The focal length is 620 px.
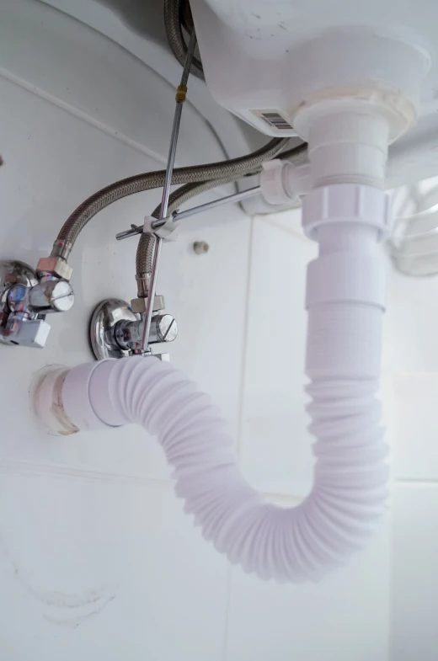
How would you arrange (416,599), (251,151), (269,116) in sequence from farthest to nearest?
(416,599) > (251,151) > (269,116)

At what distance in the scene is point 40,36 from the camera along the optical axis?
666mm

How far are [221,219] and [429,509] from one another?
25.0 inches

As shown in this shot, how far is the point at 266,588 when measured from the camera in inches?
34.8

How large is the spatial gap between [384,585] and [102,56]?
95cm

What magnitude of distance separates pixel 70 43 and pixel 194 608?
690mm

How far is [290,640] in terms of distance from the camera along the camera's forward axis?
0.91m

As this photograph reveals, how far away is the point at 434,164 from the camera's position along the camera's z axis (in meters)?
0.68

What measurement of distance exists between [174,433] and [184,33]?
0.48 m

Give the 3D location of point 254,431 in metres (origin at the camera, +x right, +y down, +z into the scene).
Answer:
(0.05, 0.14, 0.88)

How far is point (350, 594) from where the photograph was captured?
3.35 feet

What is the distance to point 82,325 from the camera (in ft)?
2.25

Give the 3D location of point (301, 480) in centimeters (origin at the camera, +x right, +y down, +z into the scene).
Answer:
(12, 22, 93)

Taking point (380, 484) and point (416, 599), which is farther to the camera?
point (416, 599)

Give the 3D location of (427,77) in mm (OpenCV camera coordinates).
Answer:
(175, -212, 520)

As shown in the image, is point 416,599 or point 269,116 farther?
point 416,599

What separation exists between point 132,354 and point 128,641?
326mm

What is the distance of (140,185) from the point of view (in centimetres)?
66

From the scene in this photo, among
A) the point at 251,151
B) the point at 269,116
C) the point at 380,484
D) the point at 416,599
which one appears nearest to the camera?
the point at 380,484

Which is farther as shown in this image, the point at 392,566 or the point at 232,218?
the point at 392,566

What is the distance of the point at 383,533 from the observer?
43.0 inches

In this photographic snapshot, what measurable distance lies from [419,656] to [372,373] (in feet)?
2.69

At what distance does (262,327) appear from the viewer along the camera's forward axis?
92 centimetres
